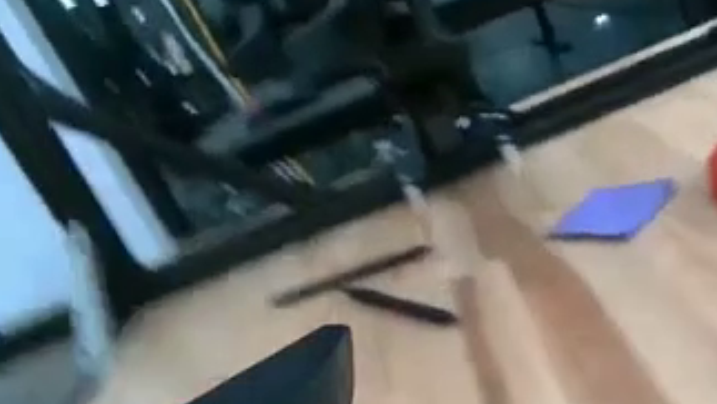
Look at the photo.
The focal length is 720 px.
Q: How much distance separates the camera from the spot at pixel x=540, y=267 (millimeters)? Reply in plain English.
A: The spot at pixel x=540, y=267 appears at a camera distance of 495 millimeters.
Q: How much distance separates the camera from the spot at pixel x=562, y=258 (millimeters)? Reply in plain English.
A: The spot at pixel x=562, y=258 appears at a camera distance of 494 millimeters.
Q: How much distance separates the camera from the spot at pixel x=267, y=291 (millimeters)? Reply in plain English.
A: The spot at pixel x=267, y=291 appears at a camera distance of 683 millimeters.
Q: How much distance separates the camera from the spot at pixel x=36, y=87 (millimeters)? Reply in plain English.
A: The spot at pixel x=36, y=87 appears at a camera distance of 729 millimeters.
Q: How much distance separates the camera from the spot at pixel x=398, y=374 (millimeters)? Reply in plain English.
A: The spot at pixel x=398, y=374 appears at a camera distance of 456 millimeters.
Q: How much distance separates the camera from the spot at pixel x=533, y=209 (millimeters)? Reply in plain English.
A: The spot at pixel x=533, y=209 appears at a camera distance of 590 millimeters.
